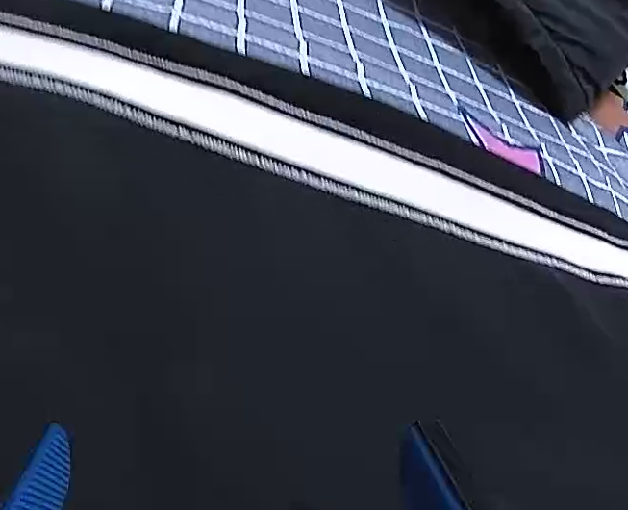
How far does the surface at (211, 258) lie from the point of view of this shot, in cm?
About 20.5 cm
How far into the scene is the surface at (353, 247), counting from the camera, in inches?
About 9.7 in
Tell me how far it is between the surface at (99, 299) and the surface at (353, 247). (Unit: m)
About 0.110 m
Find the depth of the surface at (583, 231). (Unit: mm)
About 362 mm
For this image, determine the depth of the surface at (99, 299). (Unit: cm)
About 17.3 cm
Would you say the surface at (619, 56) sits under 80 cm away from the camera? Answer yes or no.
Yes
